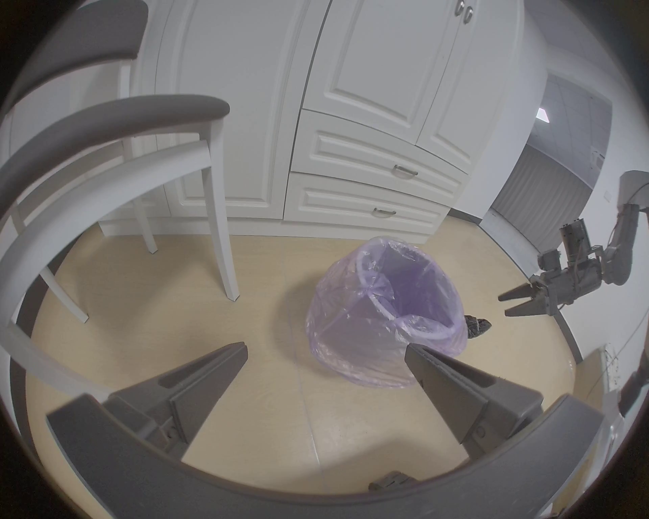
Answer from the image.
**What's the distance from my viewpoint to the point at <266, 315>?
A. 212 millimetres
B. 436 millimetres**
B. 436 millimetres

**What's the distance from my viewpoint to the point at <284, 100>?
A. 169 millimetres
B. 344 millimetres**
B. 344 millimetres

**What's the distance from my viewpoint to the point at <367, 234>?
A. 328 millimetres
B. 213 millimetres
C. 775 millimetres
D. 504 millimetres**
C. 775 millimetres

**What's the distance from my viewpoint to the point at <284, 189>?
A. 1114 millimetres
B. 533 millimetres**
B. 533 millimetres

**What's the distance from my viewpoint to the point at <390, 263>?
A. 369 millimetres
B. 676 millimetres**
A. 369 millimetres

**What's the distance from my viewpoint to the point at <178, 286>?
A. 748 millimetres
B. 1358 millimetres
C. 412 millimetres**
C. 412 millimetres

**Along the viewing direction, how far away is the point at <421, 357>?
A. 18 millimetres
B. 36 millimetres
C. 9 millimetres
D. 72 millimetres**
D. 72 millimetres

